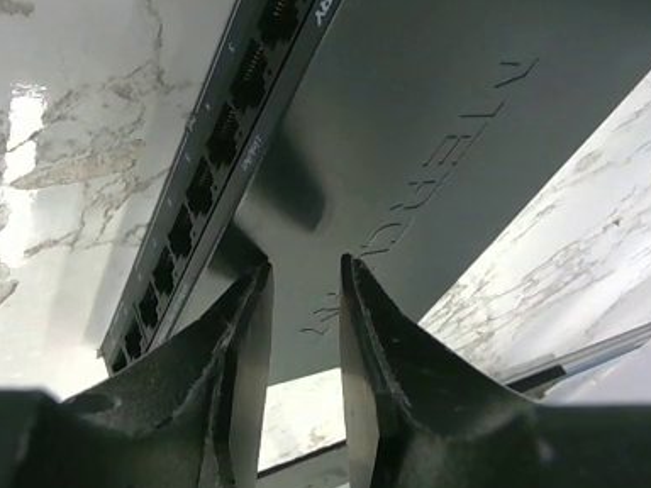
how far the surface at (39, 180) from the surface at (153, 322)
[millimetres]
The distance is about 49mm.
how far the surface at (368, 131) from the surface at (646, 343)
[millimetres]
The distance is about 781mm.
how far the surface at (256, 171) from the surface at (523, 304)
[millimetres]
The distance is about 299mm.
Work out how far the surface at (256, 171) is from the camera's viewpoint. [millimetres]
The depth is 120mm.
How much distance separates the camera from the surface at (153, 322) (millimetres)?
The surface at (153, 322) sits about 165mm away.
As seen in the photo, which lies farther from the camera: the surface at (39, 180) or the surface at (453, 300)?
It would be the surface at (453, 300).
